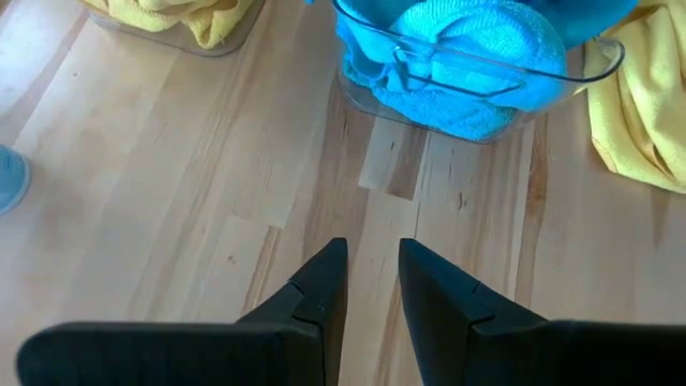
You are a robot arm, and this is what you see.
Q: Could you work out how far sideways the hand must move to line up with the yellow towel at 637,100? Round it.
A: 0.22 meters right.
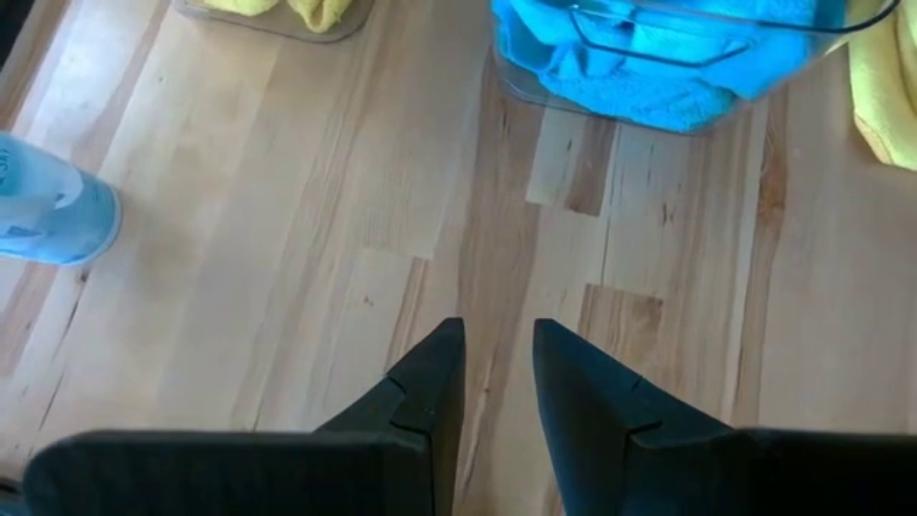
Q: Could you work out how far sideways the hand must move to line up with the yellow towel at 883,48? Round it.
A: 0.24 meters right.
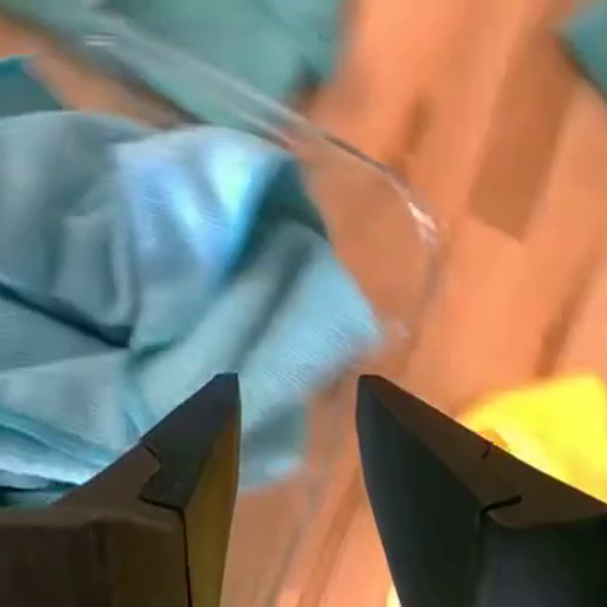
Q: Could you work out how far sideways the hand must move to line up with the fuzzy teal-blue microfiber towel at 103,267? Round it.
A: 0.06 meters left.
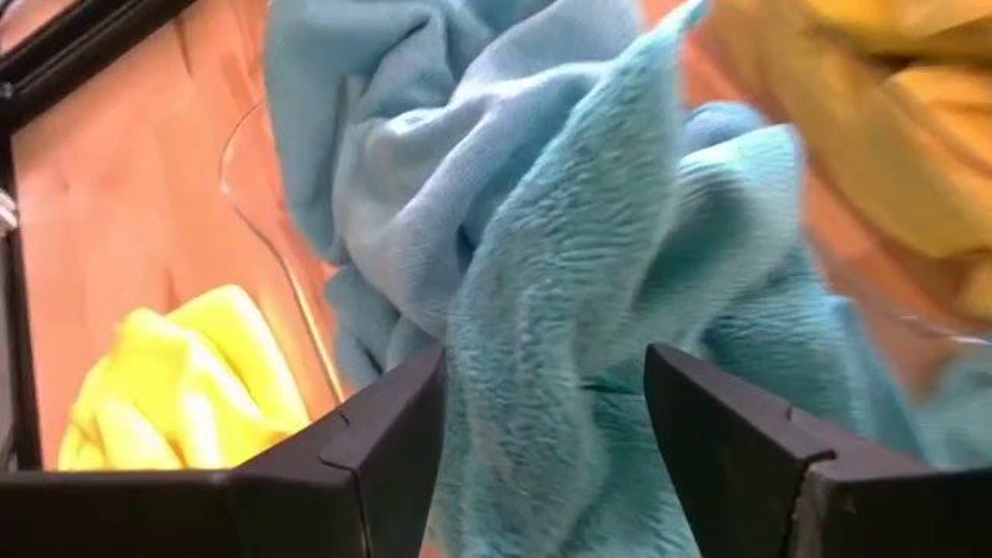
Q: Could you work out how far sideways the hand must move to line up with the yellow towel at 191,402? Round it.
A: 0.18 meters left.
